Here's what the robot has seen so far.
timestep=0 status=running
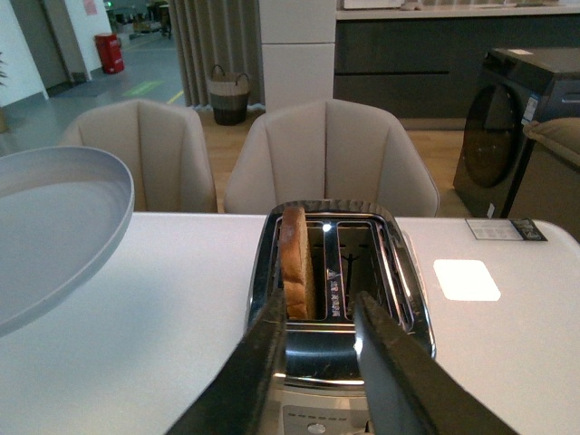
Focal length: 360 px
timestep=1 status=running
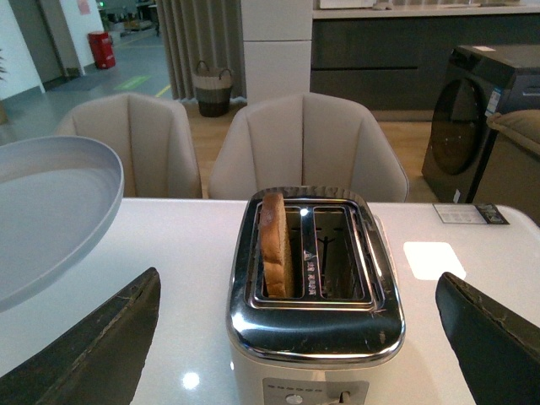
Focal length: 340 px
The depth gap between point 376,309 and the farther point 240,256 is 2.2 inches.
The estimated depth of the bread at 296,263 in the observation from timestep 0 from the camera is 12.2 inches.
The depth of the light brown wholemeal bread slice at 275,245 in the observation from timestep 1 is 12.2 inches.
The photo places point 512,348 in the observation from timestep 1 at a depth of 2.8 inches.
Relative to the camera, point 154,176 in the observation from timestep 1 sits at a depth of 38.5 inches.
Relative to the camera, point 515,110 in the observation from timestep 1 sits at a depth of 60.2 inches.
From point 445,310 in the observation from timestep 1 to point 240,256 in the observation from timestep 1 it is 10.2 inches.
